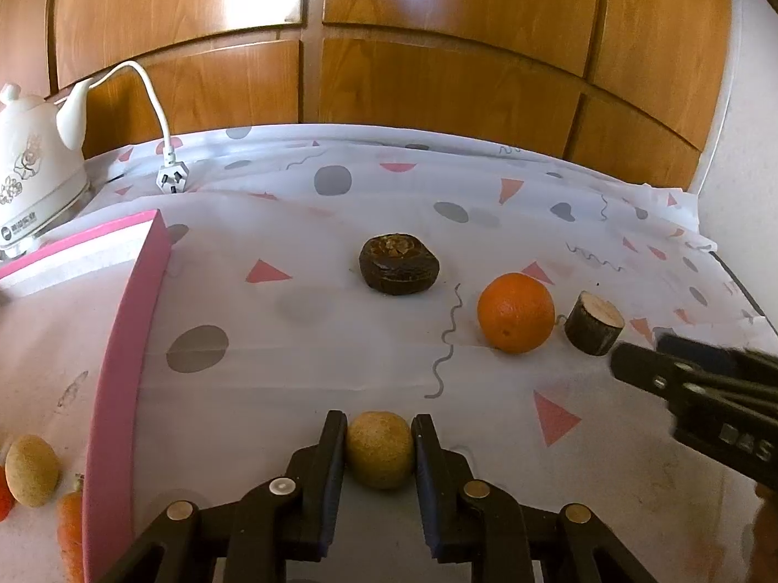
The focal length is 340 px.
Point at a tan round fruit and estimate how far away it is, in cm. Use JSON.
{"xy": [380, 450], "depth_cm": 10.1}
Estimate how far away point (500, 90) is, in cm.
34.1
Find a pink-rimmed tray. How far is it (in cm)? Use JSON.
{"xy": [121, 347], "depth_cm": 10.5}
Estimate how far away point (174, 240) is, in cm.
19.6
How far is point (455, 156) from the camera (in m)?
0.35
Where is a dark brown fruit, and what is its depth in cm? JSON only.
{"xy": [399, 265], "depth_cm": 17.3}
